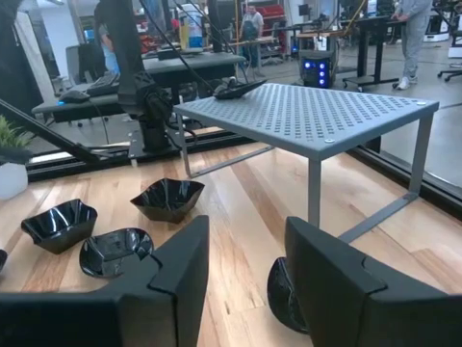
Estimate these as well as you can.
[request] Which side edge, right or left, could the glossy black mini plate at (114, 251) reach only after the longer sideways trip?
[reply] right
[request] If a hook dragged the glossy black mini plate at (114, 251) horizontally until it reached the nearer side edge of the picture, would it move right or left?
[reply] left
